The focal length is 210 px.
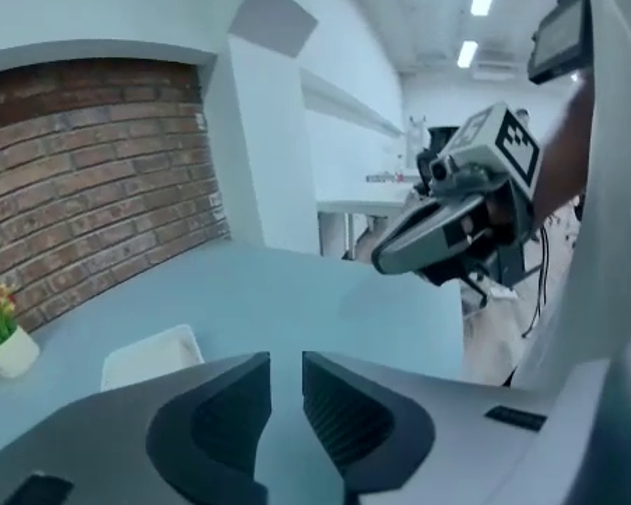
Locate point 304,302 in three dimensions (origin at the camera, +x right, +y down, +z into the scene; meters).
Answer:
(-0.020, 0.095, 0.392)

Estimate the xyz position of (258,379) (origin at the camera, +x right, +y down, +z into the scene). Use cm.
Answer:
(-2.8, 6.6, 9.6)

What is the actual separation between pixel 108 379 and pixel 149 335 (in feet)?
0.536

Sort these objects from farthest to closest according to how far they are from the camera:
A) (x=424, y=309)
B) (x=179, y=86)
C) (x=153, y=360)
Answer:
(x=179, y=86)
(x=424, y=309)
(x=153, y=360)

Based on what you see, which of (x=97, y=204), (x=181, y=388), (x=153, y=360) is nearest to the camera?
(x=181, y=388)

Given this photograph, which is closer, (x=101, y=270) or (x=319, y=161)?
(x=101, y=270)

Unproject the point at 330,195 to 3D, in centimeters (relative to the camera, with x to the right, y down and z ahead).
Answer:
(10.7, -38.4, 139.0)

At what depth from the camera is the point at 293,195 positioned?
877mm

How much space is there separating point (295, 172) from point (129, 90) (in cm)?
68.2

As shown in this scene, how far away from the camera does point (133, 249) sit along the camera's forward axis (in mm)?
498

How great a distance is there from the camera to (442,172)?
19.5 cm

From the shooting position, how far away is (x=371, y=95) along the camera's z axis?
79.71 inches

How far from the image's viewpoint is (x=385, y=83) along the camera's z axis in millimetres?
2627

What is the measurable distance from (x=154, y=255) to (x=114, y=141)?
1.210 feet

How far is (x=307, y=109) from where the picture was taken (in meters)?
1.231

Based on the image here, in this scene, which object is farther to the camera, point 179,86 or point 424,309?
point 179,86

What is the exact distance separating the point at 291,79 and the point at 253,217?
0.634 m

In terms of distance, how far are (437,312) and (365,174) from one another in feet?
7.668

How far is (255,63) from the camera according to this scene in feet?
1.882

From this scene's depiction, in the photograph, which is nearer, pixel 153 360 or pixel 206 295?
pixel 153 360

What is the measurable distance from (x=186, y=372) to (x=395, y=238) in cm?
17.8

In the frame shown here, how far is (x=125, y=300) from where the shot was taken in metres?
0.399

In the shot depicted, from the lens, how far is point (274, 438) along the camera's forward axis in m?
0.177
